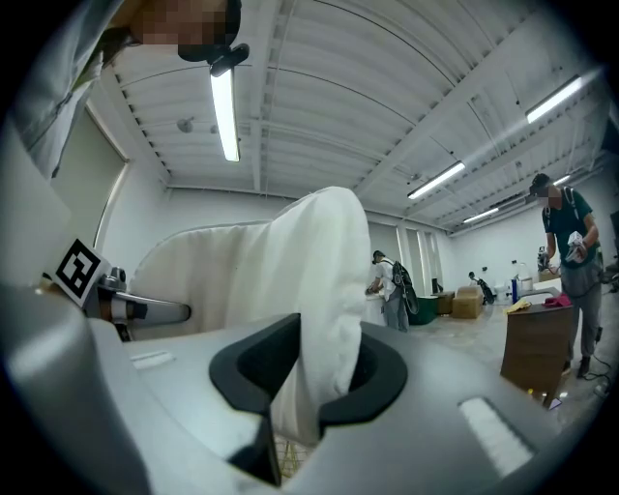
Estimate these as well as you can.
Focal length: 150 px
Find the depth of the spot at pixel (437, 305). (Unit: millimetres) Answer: 2729
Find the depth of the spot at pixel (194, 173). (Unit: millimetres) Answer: 2167
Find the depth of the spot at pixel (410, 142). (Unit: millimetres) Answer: 1463
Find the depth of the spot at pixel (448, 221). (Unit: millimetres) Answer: 3574
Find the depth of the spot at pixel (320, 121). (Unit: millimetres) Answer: 1463
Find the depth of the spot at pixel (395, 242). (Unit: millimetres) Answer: 3505
